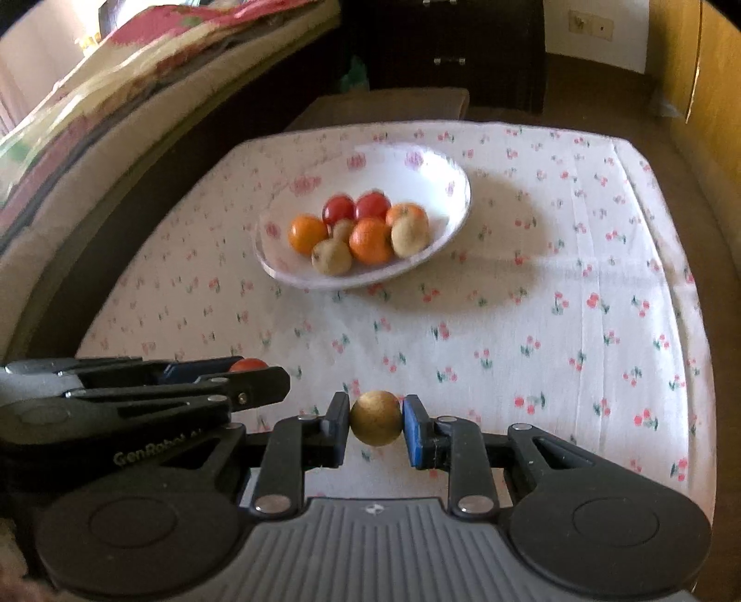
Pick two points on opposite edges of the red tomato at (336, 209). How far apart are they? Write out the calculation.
True size ~ 2.8 cm
Edges: (322, 213), (354, 204)
Apparent size = sqrt((354 - 322)**2 + (213 - 204)**2) = 33 px
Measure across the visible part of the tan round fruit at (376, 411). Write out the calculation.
True size ~ 2.3 cm
Edges: (376, 391), (376, 446)
Apparent size = 446 - 391 = 55 px
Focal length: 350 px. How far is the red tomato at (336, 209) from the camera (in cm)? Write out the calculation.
Depth = focal length * true size / apparent size = 350 * 2.8 / 33 = 29.7 cm
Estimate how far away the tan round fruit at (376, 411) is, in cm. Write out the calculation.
Depth = focal length * true size / apparent size = 350 * 2.3 / 55 = 14.6 cm
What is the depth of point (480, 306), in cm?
23.4
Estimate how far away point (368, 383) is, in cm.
22.3
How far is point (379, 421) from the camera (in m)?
0.13
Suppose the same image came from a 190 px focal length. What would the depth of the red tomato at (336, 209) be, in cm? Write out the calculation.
Depth = focal length * true size / apparent size = 190 * 2.8 / 33 = 16.1 cm
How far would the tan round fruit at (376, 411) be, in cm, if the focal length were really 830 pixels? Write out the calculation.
Depth = focal length * true size / apparent size = 830 * 2.3 / 55 = 34.7 cm
